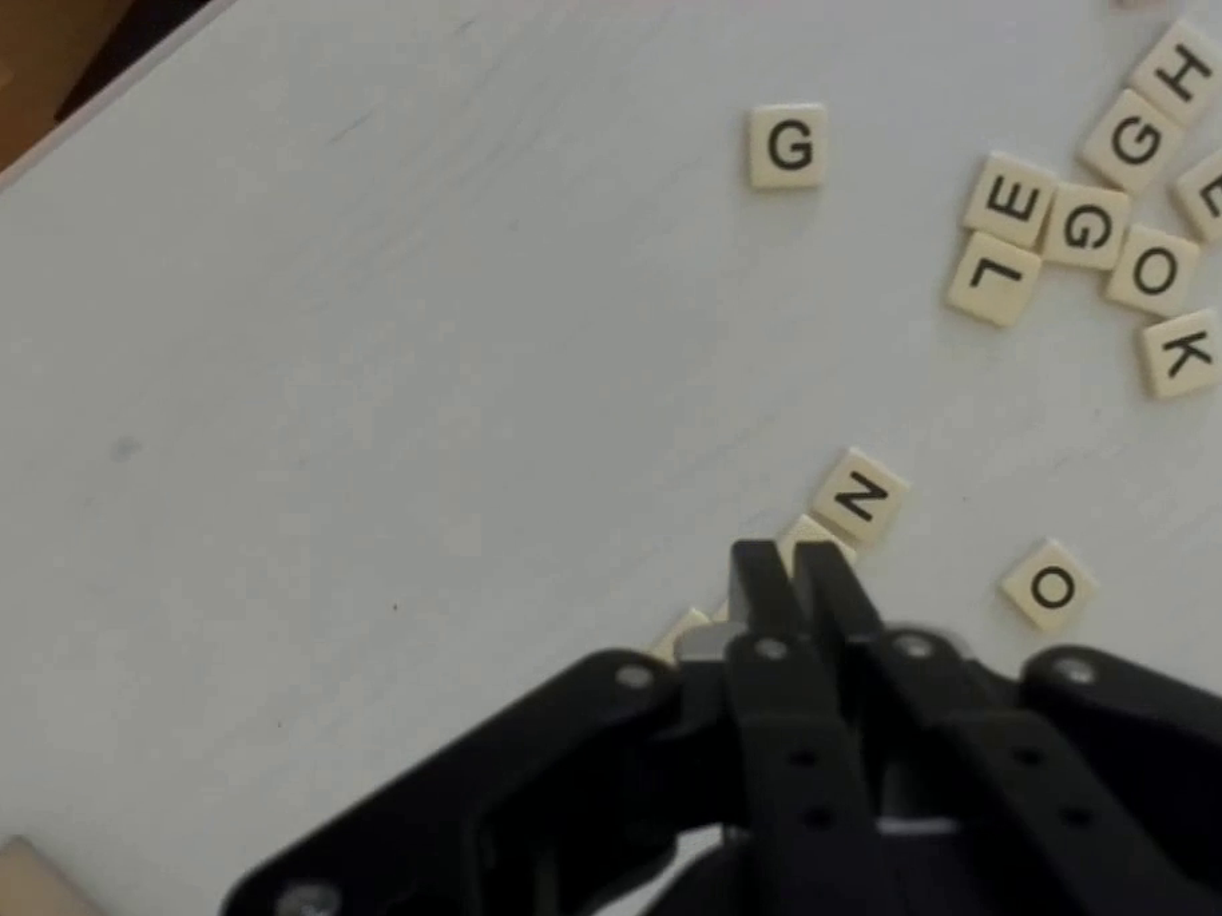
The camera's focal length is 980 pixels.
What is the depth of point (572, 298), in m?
0.243
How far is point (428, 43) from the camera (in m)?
0.233
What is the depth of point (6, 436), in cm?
24.8
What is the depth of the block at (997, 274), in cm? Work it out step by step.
Real size ≈ 1.9 cm
Edges: (980, 318), (1009, 244)
Size in the image = sqrt((1009 - 980)^2 + (318 - 244)^2) = 79 px
Distance = focal length * real size / size in the image = 980 * 1.9 / 79 = 23.6 cm
